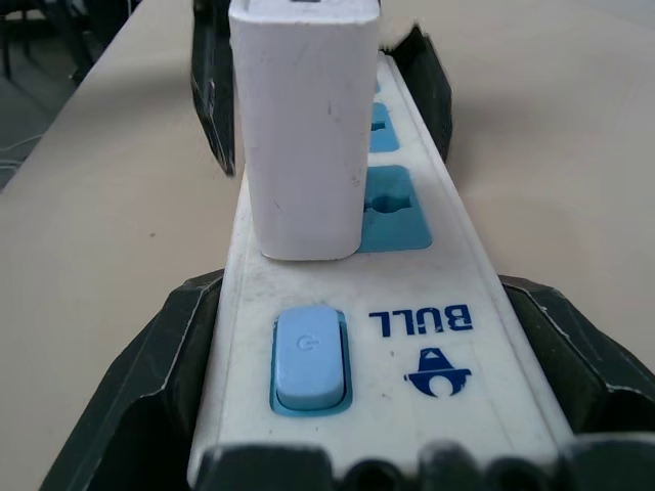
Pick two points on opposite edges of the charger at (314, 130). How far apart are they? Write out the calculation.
Real span ≈ 2.2 cm
Opposite edges: (243, 130), (368, 130)
Span in the image = 368 − 243 = 125 px
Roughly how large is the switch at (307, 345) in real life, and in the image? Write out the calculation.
Real span ≈ 1.8 cm
Opposite edges: (306, 307), (311, 409)
Span in the image = √((311 − 306)² + (409 − 307)²) = 102 px
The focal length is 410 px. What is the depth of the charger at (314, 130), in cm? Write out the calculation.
Distance = focal length × real span / span in the image = 410 × 2.2 / 125 = 7.2 cm
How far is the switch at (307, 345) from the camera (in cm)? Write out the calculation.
Distance = focal length × real span / span in the image = 410 × 1.8 / 102 = 7.2 cm
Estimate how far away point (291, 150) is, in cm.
7.0
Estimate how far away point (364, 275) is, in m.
0.082
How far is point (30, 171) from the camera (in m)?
0.193
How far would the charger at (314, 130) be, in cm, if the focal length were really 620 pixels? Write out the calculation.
Distance = focal length × real span / span in the image = 620 × 2.2 / 125 = 10.9 cm
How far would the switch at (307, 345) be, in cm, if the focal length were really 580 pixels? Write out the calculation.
Distance = focal length × real span / span in the image = 580 × 1.8 / 102 = 10.2 cm
